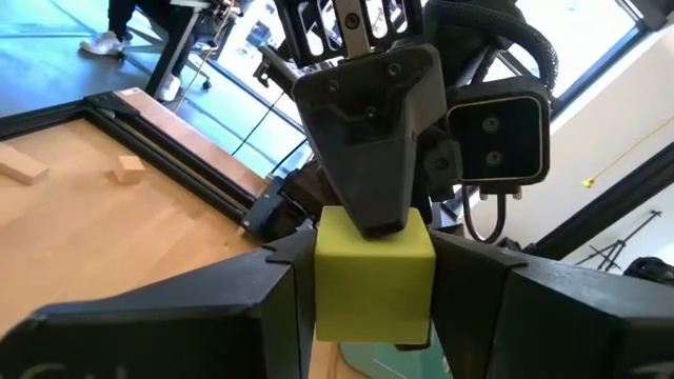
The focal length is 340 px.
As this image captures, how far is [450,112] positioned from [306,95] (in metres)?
0.086

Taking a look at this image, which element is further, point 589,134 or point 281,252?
point 589,134

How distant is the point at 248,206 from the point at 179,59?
1650mm

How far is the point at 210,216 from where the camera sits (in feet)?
1.877

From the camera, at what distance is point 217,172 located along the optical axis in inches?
24.52

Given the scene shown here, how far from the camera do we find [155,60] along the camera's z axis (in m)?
2.096

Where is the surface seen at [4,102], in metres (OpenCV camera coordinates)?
(-1.290, -0.347, 1.300)

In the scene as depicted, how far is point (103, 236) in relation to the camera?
1.397ft

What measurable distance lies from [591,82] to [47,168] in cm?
288.7

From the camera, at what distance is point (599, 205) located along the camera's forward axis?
1.752 ft

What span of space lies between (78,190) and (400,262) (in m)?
0.511

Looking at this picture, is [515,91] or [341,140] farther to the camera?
[515,91]

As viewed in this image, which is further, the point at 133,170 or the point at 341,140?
the point at 133,170

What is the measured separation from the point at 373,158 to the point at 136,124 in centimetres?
60.5

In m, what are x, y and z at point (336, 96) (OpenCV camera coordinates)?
(-0.002, -0.042, 0.149)

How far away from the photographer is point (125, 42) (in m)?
1.991

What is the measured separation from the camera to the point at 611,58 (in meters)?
2.206

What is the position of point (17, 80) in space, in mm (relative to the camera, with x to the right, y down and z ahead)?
(-1349, -469, 1413)

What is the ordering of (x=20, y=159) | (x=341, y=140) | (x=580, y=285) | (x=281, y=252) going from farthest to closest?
(x=20, y=159)
(x=341, y=140)
(x=281, y=252)
(x=580, y=285)

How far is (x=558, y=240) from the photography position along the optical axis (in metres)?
0.566

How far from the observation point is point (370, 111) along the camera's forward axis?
14.9 centimetres

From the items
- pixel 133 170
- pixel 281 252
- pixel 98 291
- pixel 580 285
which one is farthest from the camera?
pixel 133 170

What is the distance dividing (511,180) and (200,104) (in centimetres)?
226.0
